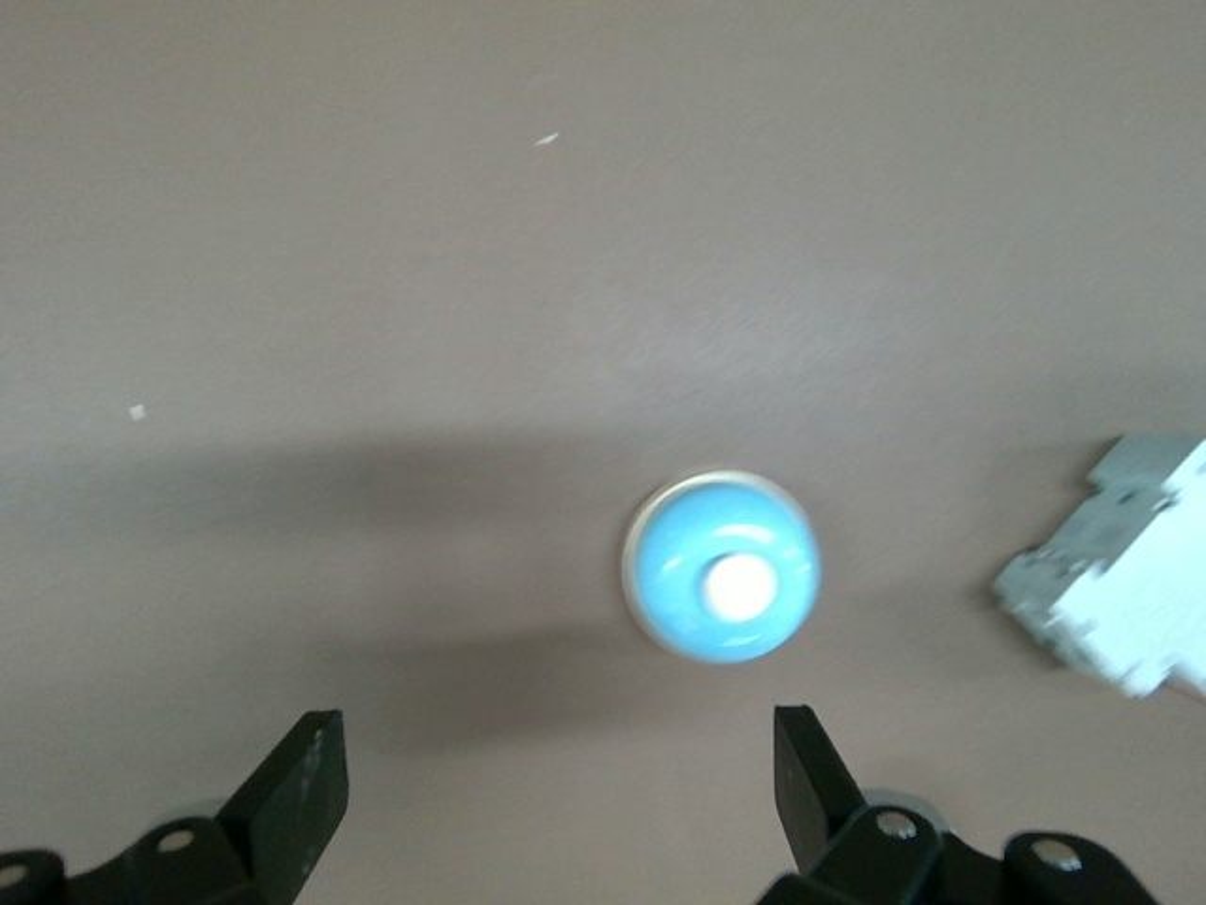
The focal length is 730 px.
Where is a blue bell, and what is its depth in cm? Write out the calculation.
Pixel: (722, 566)
Edges: (622, 567), (818, 567)
Size in the image = 818 - 622 = 196 px
Physical size ≈ 6.2 cm
Distance = focal length × physical size / size in the image = 730 × 6.2 / 196 = 23.1 cm
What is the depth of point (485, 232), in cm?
24.4
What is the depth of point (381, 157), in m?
0.24
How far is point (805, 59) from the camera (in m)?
0.24
